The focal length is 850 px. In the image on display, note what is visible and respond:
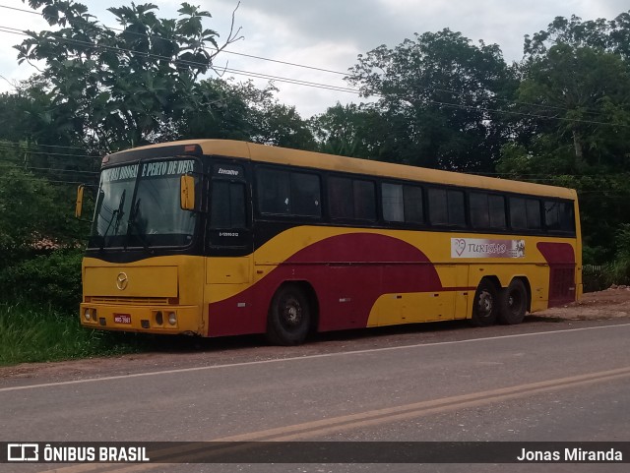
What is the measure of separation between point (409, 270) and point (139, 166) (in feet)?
19.8

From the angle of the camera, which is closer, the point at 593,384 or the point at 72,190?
the point at 593,384

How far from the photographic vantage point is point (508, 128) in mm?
57250

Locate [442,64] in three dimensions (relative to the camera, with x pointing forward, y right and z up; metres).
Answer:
(56.47, 8.51, 11.51)

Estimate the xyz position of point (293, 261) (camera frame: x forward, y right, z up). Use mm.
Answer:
(14500, -363, -422)

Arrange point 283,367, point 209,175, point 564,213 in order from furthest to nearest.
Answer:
point 564,213 → point 209,175 → point 283,367

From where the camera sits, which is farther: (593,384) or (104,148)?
(104,148)

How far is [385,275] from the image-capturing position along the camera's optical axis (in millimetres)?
16391

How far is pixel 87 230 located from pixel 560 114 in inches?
1337

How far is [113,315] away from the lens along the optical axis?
44.2 ft

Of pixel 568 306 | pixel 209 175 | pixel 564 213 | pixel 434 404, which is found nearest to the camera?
pixel 434 404

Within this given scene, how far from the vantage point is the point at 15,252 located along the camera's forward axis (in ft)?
62.2

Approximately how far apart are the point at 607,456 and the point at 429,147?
4905cm

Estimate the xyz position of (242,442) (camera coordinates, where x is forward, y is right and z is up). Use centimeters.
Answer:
(669, -57, -163)

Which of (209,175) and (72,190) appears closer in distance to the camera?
(209,175)

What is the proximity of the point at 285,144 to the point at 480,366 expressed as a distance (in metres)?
30.6

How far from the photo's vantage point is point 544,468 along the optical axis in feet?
20.1

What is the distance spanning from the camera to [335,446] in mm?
6602

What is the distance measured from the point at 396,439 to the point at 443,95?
51694 millimetres

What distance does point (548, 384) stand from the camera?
968 cm

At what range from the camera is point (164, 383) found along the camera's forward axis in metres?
9.86

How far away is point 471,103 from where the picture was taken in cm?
5681

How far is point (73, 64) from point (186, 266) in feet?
54.2
